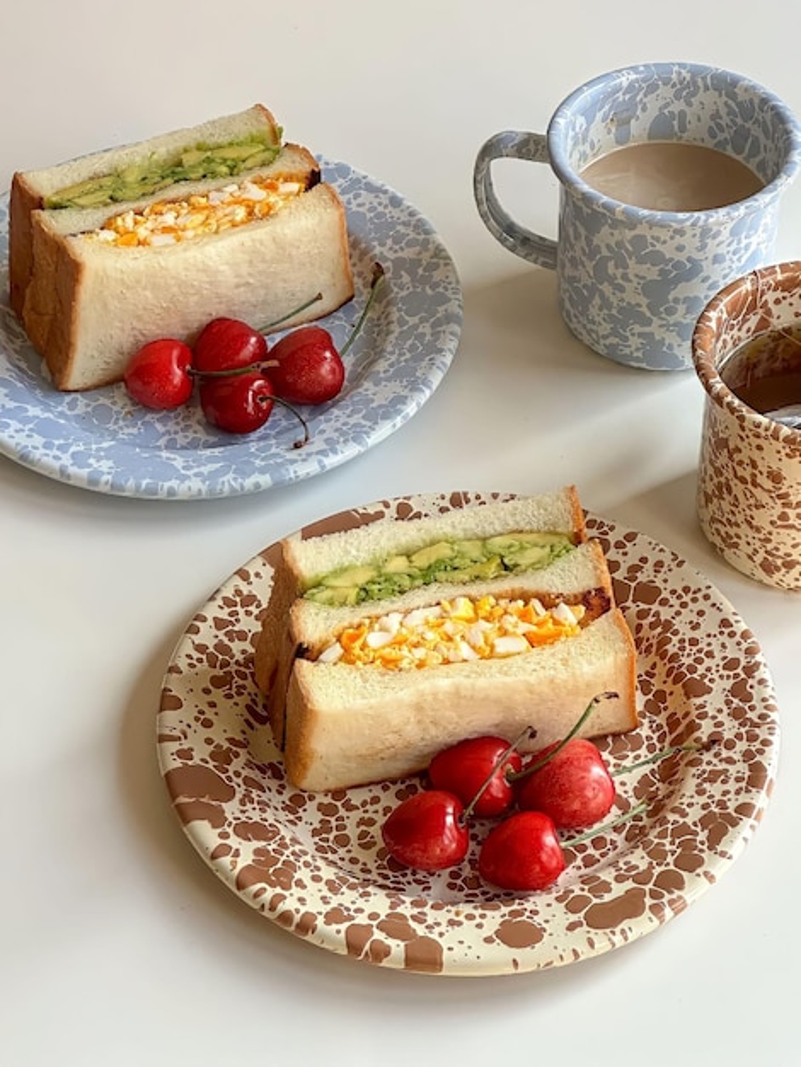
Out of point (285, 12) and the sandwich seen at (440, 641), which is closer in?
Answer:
The sandwich seen at (440, 641).
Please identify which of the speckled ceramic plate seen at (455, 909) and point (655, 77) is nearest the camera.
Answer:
The speckled ceramic plate seen at (455, 909).
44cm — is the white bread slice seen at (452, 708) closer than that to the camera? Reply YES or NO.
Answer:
NO.
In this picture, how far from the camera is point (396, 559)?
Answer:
88.4cm.
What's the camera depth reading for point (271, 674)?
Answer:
87.4cm.
